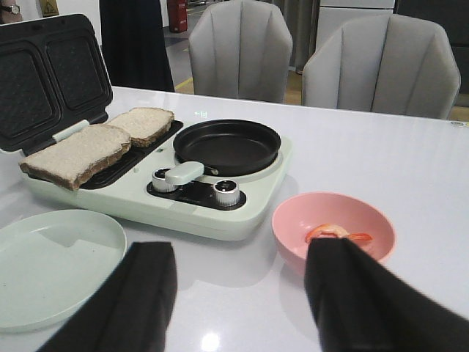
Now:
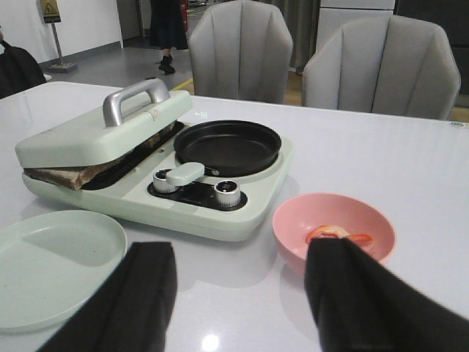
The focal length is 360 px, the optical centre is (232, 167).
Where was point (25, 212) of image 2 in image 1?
[24, 211]
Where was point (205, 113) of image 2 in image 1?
[205, 112]
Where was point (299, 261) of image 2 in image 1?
[299, 260]
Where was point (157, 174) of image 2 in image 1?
[156, 174]
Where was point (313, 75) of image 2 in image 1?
[313, 75]
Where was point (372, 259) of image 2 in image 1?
on the gripper
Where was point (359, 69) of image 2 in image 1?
[359, 68]
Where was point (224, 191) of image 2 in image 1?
[223, 190]
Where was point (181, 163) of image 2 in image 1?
[180, 162]
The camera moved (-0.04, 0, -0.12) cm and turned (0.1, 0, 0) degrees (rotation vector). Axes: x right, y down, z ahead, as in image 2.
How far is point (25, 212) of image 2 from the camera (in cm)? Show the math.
Match in image 1: (24, 211)
Lens distortion: small
Corrected for the turn = (24, 211) rotated by (-0.1, 0, 0) degrees = (24, 212)
Shift in x = 24 - 25 = -1 px, too small to triangulate
Estimated depth ≈ 53.0 cm
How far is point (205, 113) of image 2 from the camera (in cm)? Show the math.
Match in image 1: (205, 112)
Lens distortion: small
Corrected for the turn = (205, 112) rotated by (-0.1, 0, 0) degrees = (205, 113)
Shift in x = 205 - 205 = 0 px, too small to triangulate
Estimated depth ≈ 87.0 cm
